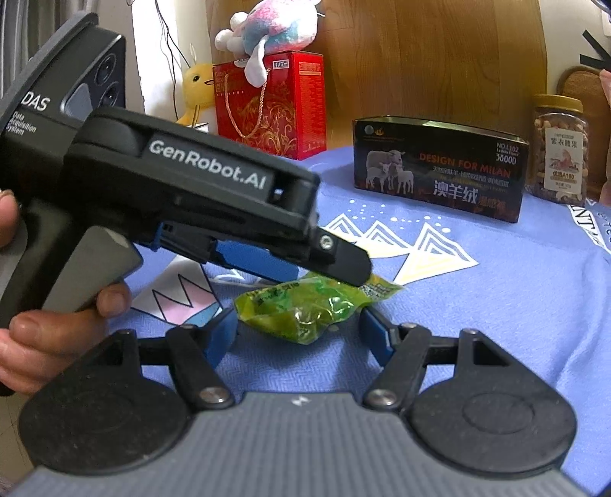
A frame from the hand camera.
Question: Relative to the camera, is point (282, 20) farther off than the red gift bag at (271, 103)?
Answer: no

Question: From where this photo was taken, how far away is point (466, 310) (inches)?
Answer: 5.6 inches

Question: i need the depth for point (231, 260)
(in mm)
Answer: 160 millimetres

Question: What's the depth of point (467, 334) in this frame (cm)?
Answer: 8.0 centimetres

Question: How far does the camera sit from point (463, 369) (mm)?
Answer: 61 millimetres

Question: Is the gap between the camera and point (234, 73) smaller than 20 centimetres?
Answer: no

